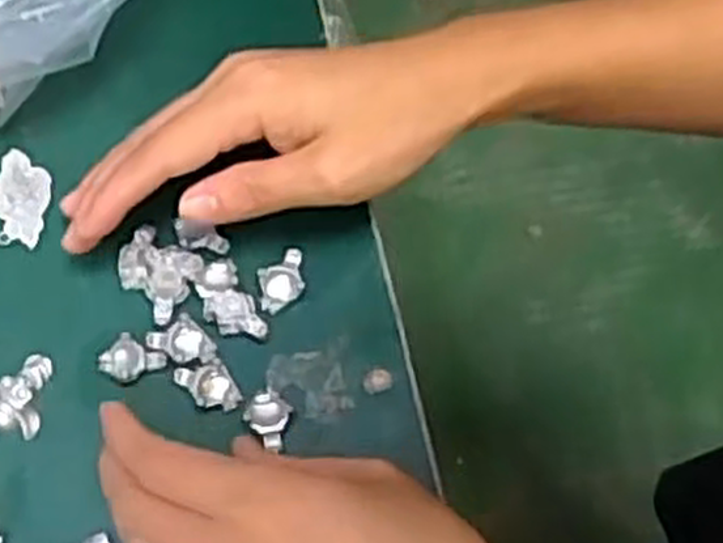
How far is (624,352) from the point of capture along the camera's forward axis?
3.790 feet

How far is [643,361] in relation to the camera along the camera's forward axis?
114.8cm

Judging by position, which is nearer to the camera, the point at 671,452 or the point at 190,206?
the point at 190,206

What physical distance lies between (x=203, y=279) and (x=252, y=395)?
5.0cm

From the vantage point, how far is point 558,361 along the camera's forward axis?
3.787 feet

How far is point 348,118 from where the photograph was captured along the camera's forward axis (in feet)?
1.159

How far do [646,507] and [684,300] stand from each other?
0.249 metres

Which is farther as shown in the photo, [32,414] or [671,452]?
[671,452]

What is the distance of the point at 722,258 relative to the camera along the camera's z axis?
1.176 m

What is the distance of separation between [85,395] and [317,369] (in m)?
0.087

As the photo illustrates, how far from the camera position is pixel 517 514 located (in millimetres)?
1056

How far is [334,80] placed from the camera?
355 mm

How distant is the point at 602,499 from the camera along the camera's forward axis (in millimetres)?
1067

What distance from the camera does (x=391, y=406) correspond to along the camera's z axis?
0.378 metres

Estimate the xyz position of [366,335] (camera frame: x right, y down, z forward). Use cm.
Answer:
(0.2, 2.5, 38.8)

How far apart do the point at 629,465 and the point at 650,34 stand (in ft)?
2.568

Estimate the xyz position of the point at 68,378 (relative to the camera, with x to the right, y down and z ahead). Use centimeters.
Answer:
(-10.9, 4.1, 38.2)

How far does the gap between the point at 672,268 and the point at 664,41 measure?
0.840m

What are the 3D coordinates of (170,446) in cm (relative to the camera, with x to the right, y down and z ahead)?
(-5.8, 5.3, 30.8)
